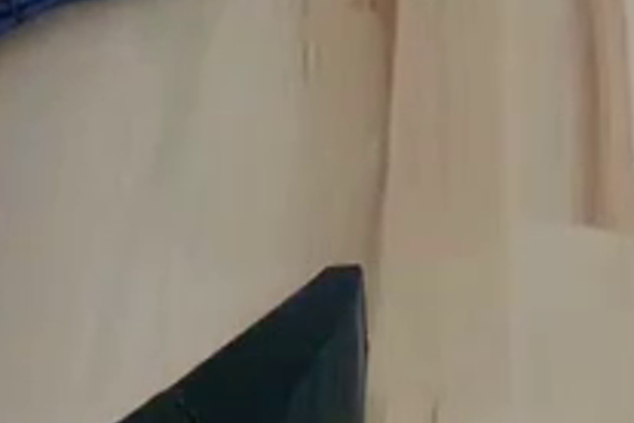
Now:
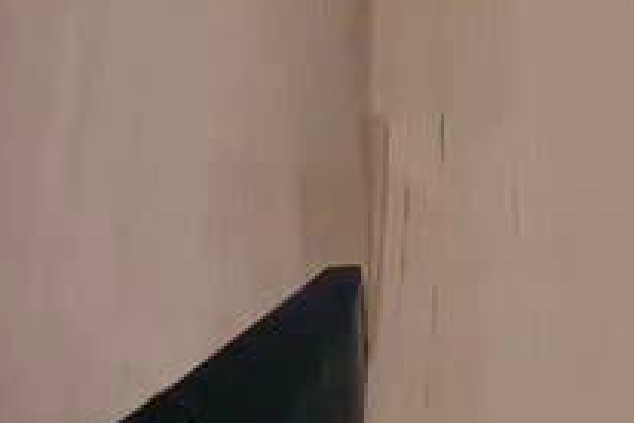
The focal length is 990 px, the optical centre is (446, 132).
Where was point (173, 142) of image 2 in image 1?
hidden
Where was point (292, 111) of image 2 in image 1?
hidden
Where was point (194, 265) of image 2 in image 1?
out of view
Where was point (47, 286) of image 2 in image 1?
out of view
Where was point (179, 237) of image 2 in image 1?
out of view
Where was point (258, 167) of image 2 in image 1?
out of view
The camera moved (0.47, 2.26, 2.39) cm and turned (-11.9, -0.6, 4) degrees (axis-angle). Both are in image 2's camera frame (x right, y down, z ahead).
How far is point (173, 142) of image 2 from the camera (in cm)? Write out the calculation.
Match in image 1: hidden, so can't triangulate
Estimated depth: about 26.9 cm
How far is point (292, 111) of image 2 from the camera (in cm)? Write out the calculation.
Match in image 1: hidden, so can't triangulate
Estimated depth: about 28.0 cm
